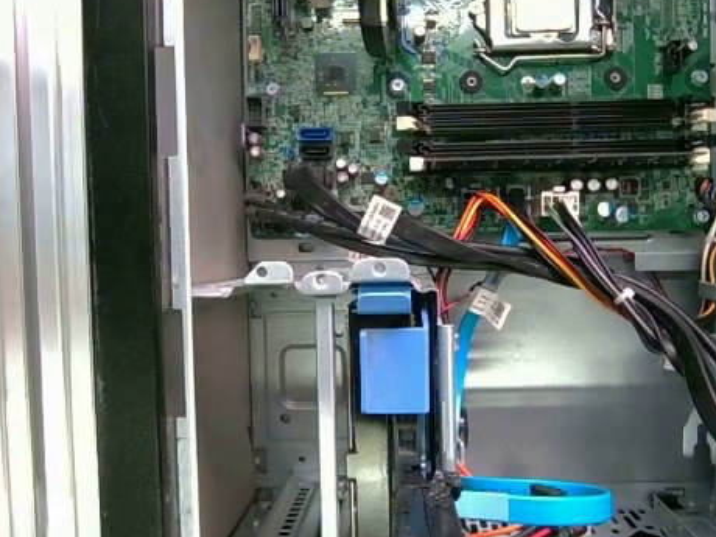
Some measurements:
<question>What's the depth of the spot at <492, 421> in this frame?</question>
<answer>34.0cm</answer>
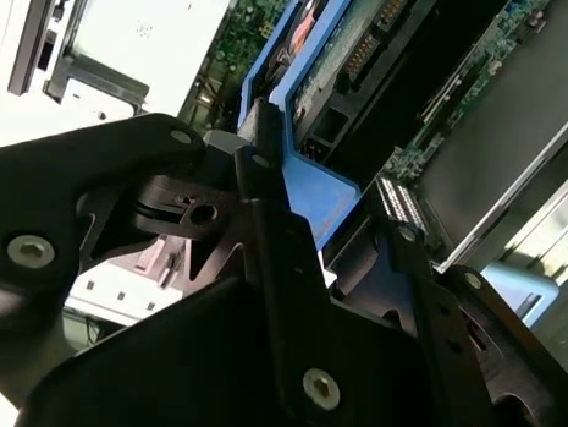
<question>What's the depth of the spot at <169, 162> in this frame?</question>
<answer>9.9cm</answer>
